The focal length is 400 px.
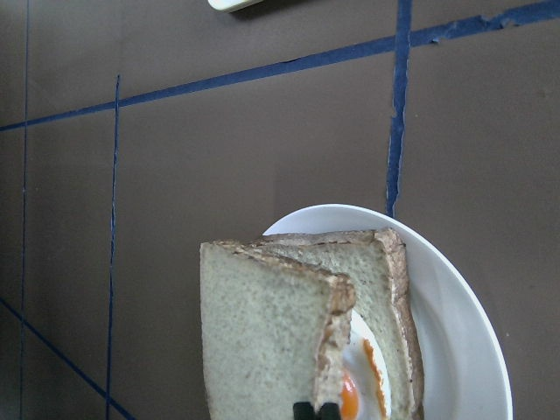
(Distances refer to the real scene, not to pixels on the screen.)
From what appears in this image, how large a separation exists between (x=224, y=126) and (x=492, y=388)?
29.3 centimetres

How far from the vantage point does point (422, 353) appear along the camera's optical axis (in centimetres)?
23.4

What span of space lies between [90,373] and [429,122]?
0.585 metres

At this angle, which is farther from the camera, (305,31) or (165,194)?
(165,194)

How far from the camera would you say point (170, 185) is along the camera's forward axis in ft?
1.463

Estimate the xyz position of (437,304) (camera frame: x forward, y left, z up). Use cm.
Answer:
(22.1, -8.6, -5.3)

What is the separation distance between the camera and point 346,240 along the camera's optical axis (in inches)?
9.14

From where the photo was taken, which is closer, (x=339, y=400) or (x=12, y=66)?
(x=339, y=400)

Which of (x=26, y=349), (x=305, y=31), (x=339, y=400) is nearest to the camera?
(x=339, y=400)

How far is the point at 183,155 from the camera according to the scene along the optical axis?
0.428m

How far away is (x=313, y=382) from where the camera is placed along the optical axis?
0.143 m

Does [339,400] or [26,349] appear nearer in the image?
[339,400]

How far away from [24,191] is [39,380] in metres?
0.370

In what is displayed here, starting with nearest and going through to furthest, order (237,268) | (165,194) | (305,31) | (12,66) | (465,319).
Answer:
(237,268) → (465,319) → (305,31) → (165,194) → (12,66)

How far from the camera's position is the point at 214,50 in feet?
1.281

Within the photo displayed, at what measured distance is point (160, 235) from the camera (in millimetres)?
459

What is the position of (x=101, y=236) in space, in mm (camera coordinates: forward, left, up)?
(567, 251, -39)

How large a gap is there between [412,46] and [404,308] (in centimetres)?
16.0

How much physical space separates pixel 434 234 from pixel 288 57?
7.14 inches

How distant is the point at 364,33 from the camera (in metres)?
0.278

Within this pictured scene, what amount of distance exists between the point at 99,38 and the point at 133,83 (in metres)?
0.134

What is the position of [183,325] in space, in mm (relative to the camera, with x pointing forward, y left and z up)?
(429, 104, -124)

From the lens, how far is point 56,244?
0.690 metres
